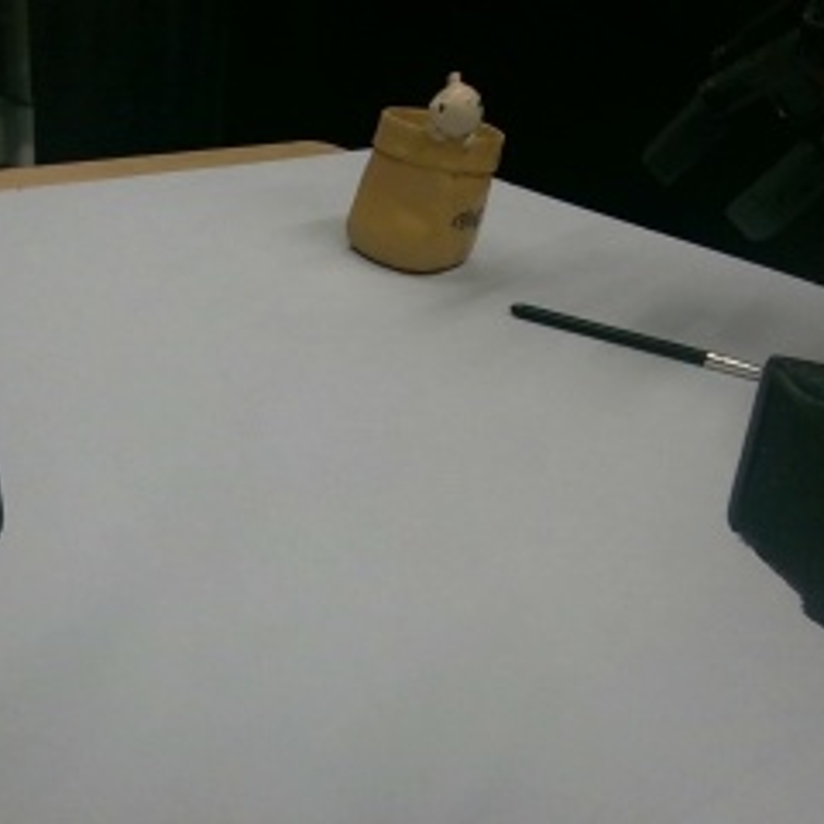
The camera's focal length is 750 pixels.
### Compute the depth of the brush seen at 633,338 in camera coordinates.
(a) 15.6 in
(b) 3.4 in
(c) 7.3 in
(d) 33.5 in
a

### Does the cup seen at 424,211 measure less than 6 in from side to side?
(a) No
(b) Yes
b

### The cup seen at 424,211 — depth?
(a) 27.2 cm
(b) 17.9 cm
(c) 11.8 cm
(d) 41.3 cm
d

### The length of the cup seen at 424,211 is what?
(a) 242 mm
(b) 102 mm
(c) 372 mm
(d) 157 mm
b

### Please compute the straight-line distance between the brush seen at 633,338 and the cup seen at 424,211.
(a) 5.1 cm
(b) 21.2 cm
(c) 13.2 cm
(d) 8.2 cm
c

